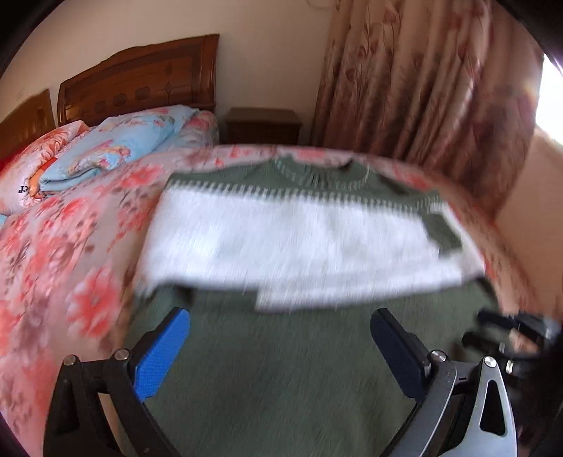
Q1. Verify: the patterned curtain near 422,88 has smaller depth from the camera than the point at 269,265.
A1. no

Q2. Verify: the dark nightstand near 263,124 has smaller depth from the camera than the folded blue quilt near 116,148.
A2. no

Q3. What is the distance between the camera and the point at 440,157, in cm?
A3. 41.5cm

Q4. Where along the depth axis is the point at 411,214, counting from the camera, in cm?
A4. 23.8cm

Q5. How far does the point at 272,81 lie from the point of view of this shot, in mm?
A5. 1235mm

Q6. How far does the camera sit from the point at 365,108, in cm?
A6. 74.7cm

